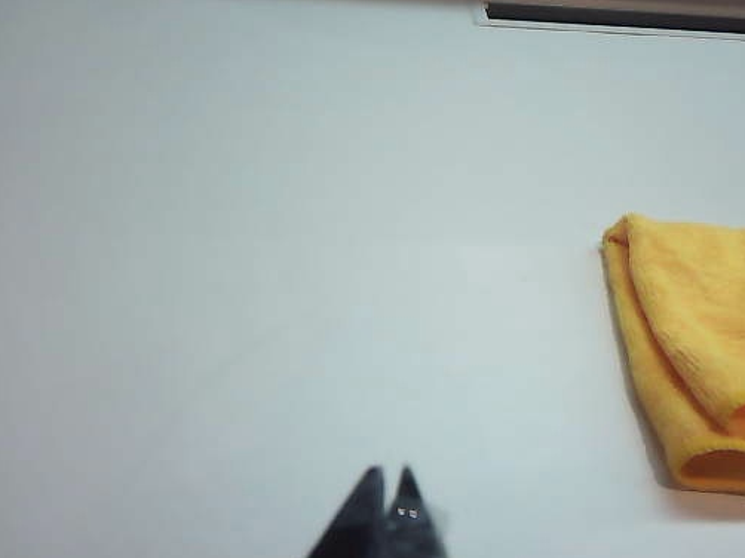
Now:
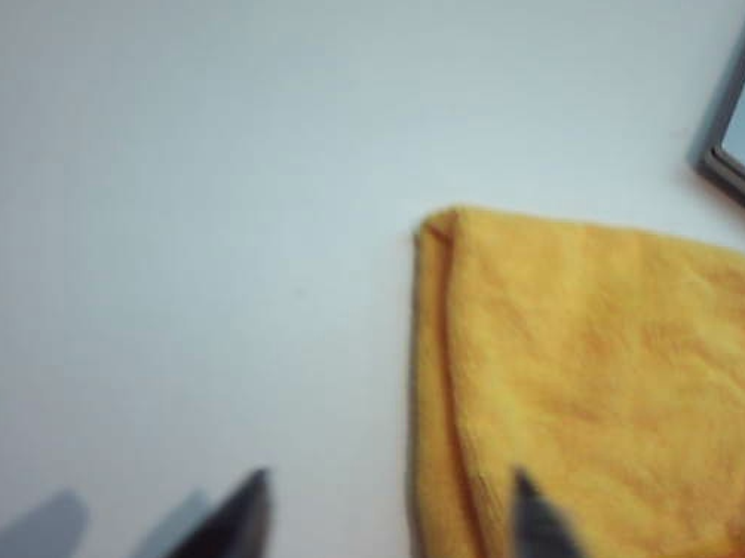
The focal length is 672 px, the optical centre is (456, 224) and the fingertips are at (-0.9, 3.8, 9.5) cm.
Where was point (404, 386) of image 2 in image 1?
[611, 330]
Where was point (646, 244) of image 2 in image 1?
out of view
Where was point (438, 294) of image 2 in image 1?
[624, 271]
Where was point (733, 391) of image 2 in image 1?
out of view
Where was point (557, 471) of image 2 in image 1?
out of view
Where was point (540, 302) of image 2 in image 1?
[710, 268]
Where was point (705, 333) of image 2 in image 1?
out of view
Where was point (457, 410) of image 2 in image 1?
[652, 323]
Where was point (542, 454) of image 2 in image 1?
[737, 363]
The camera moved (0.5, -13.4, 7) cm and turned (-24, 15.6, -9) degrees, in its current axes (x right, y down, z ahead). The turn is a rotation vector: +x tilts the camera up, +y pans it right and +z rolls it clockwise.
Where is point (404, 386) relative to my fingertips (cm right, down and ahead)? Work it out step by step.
In image 1: (611, 330)
Lens distortion: small
With the camera's turn undone = (611, 330) rotated by (24, -15.6, 9) degrees = (429, 52)
Parallax in y = 52 - 386 = -334 px
Pixels from centre = 52 - 224 = -172 px
Depth = (focal length * move down - pixels from centre * move ahead) / parallax = (672 * (-13.4) - (-172) * 7) / (-334) = (-9004.8 - (-1204)) / (-334) = -7800.8 / (-334) = 23.4 cm
Right of the camera = (x - centre x) * depth / focal length = (404 - 456) * 23.4 / 672 = -1.8 cm
Down from the camera = (y - centre y) * depth / focal length = (386 - 224) * 23.4 / 672 = 5.6 cm
From the fingertips = (right, down, depth) - fingertips = (-1.8, 5.6, 23.4) - (-0.9, 3.8, 9.5) = (-0.9, 1.8, 13.9) cm
Between the fingers? no
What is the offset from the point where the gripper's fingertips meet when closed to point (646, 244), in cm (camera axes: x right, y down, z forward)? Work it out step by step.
In image 1: out of view, so can't triangulate
Depth by eye ~ 28.7 cm
Right of the camera = (x - centre x) * depth / focal length = (646 - 456) * 28.7 / 672 = 8.1 cm
Down from the camera = (y - centre y) * depth / focal length = (244 - 224) * 28.7 / 672 = 0.9 cm
From the fingertips = (right, down, depth) - fingertips = (8.1, 0.9, 28.7) - (-0.9, 3.8, 9.5) = (9.0, -2.9, 19.2) cm
Between the fingers? no
